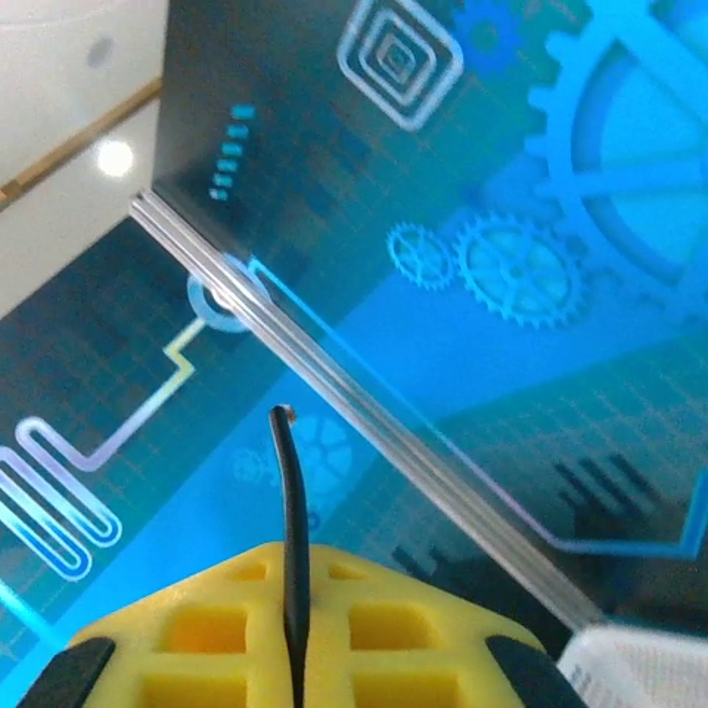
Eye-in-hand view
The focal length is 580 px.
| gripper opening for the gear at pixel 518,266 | 11.6 centimetres |
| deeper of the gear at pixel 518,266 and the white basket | the white basket |
